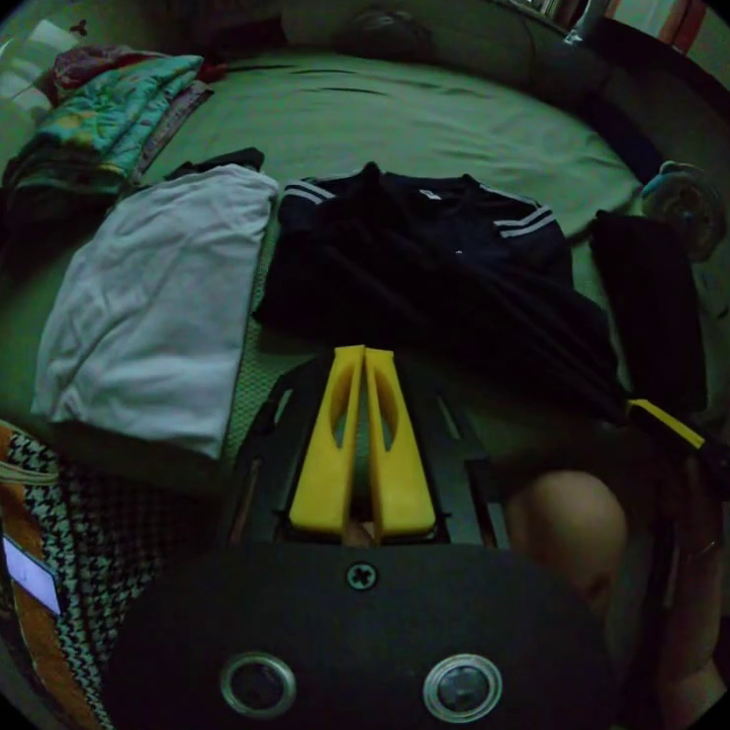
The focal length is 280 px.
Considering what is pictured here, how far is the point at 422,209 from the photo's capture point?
1.166 feet

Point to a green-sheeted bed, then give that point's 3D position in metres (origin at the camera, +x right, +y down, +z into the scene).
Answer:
(441,122), at (0.179, -0.569, 0.489)

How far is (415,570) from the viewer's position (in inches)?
1.86

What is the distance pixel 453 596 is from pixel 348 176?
17.59 inches

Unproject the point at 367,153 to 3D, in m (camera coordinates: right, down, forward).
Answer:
(0.004, -0.367, 0.403)

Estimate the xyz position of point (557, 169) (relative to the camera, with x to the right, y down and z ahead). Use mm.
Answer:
(480, -489, 491)

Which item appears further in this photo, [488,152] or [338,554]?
[488,152]

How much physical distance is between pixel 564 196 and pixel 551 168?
11.7cm

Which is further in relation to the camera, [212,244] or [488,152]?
[488,152]

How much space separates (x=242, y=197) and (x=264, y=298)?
0.15 metres

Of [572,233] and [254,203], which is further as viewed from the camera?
[572,233]

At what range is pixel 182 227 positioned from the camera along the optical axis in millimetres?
271

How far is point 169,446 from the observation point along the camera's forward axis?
10.02 inches

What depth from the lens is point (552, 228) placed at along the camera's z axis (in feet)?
1.21

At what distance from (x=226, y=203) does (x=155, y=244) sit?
102 mm

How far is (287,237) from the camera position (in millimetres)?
287

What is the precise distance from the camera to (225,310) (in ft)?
0.93

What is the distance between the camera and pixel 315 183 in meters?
0.33
